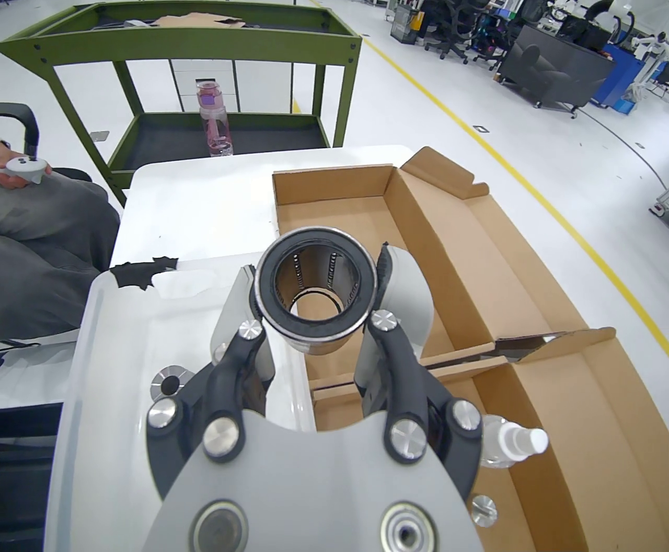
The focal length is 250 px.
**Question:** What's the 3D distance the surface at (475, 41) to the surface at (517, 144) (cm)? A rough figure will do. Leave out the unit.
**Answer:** 292

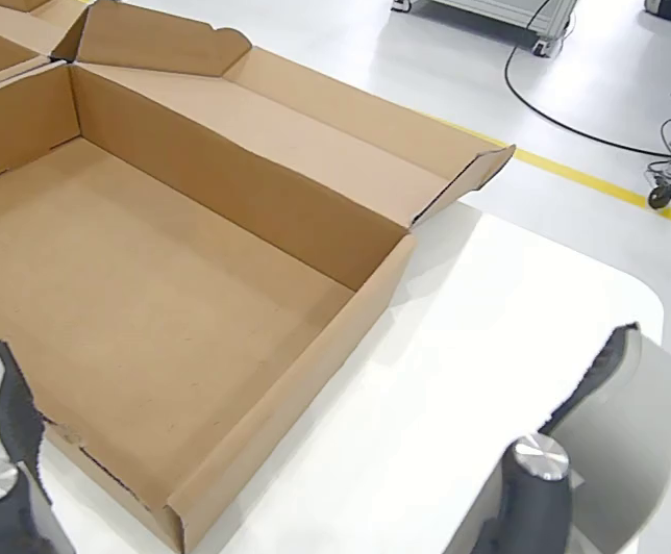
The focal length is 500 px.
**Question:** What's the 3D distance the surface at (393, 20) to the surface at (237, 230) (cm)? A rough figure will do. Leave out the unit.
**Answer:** 276

